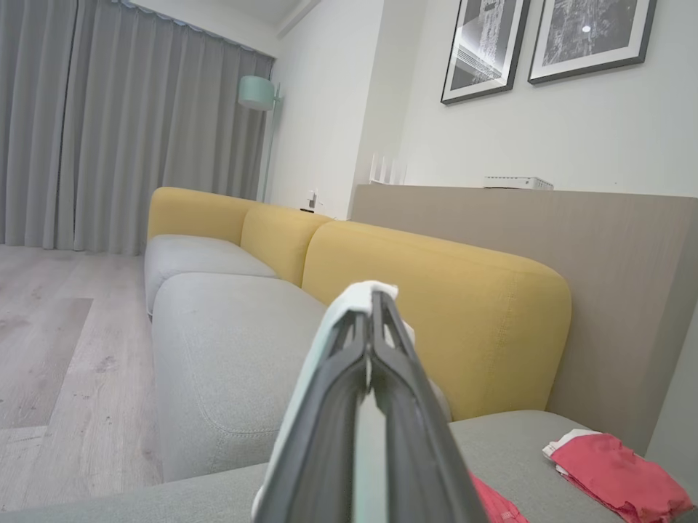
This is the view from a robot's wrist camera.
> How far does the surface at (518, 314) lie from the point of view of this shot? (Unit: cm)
about 78.4 centimetres
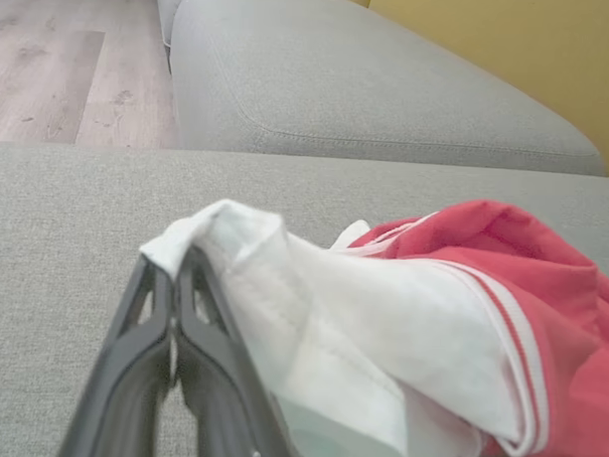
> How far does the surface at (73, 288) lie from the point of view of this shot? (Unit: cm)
about 25.7 centimetres
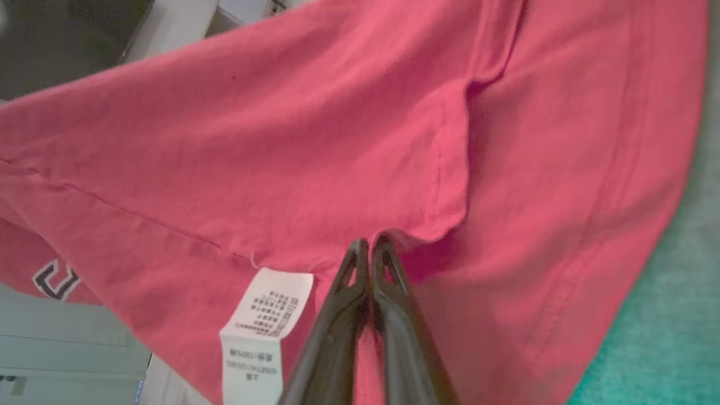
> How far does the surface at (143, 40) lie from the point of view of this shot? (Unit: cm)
about 221.0 centimetres
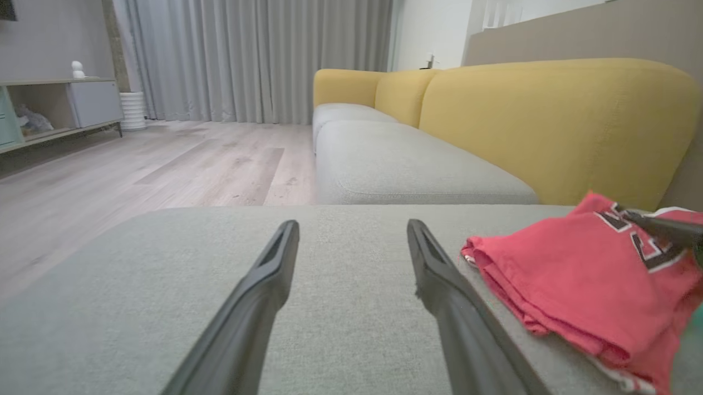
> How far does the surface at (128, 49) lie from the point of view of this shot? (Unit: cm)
about 294.3 centimetres
